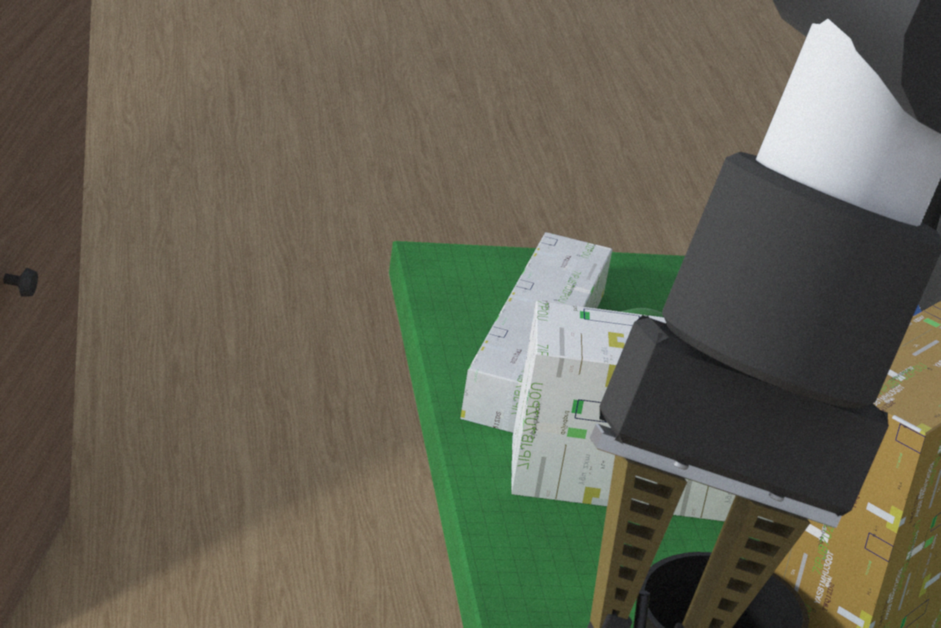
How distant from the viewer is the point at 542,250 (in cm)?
141.2

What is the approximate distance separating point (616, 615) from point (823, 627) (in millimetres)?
368

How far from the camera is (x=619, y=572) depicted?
658 millimetres

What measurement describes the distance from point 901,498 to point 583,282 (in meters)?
0.47

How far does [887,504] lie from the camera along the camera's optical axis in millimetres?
950

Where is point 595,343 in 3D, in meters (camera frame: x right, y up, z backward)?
(0.072, -0.017, -1.187)

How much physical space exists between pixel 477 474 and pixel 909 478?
1.168 feet

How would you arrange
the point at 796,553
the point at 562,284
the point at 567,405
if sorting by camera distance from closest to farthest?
the point at 796,553 < the point at 567,405 < the point at 562,284

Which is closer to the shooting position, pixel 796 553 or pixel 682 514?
pixel 796 553

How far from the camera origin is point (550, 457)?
47.42 inches

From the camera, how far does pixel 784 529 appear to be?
66.3cm

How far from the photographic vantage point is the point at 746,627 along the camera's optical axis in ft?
3.34

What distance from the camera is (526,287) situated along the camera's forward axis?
1363 millimetres

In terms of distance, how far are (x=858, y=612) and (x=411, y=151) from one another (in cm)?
235.7

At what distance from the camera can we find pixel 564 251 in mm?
1415

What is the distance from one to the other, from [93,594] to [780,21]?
2.24 meters

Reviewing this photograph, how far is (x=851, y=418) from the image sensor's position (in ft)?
2.11

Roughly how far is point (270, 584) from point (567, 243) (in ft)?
3.16

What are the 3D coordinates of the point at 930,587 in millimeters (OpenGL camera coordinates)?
(230, -136, -1021)

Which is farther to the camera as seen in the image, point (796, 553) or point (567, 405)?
point (567, 405)

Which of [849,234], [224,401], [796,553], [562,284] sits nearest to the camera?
[849,234]

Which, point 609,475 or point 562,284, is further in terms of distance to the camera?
point 562,284

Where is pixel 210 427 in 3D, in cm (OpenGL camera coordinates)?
(-32.2, -14.1, -253.0)
